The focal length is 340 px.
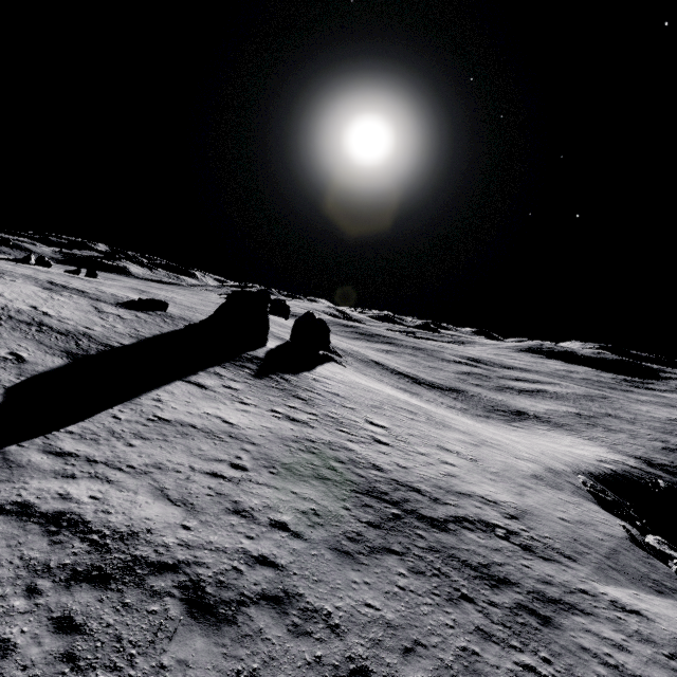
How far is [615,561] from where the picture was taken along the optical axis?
527 inches

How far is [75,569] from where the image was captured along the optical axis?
24.2 ft

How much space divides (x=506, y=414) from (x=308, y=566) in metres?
68.8

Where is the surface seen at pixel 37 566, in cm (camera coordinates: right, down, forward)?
(-644, 487, 724)

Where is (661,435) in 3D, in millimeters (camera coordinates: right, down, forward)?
(66052, 19783, 69188)

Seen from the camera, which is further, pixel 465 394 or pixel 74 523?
pixel 465 394

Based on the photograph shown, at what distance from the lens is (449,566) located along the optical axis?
1052 cm

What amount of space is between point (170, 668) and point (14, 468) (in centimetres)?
797

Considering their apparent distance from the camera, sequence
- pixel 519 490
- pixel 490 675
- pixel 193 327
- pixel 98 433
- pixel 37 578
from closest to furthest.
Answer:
pixel 37 578
pixel 490 675
pixel 98 433
pixel 519 490
pixel 193 327

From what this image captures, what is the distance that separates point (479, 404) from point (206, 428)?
6642 centimetres

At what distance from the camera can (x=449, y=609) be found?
891 cm

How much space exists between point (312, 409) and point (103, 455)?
38.7 feet

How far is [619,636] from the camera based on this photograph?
371 inches

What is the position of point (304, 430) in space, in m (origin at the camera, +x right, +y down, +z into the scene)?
(-1.82, 4.84, 17.91)

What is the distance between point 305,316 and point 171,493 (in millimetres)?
38676

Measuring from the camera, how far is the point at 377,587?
902 centimetres

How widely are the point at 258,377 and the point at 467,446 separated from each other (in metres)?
15.9

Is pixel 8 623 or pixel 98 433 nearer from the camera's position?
pixel 8 623

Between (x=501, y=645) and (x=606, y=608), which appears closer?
(x=501, y=645)

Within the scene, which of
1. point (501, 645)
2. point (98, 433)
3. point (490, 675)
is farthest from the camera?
point (98, 433)

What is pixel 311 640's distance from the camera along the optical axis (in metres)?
7.22

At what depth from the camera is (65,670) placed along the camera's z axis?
565cm

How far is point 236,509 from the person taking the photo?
34.8 ft
